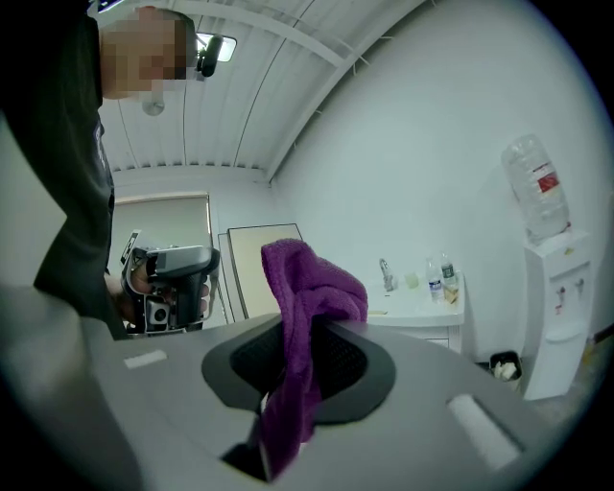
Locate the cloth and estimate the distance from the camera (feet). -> (308, 288), 0.3 feet
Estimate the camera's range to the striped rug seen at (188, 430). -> I can't spot any striped rug.
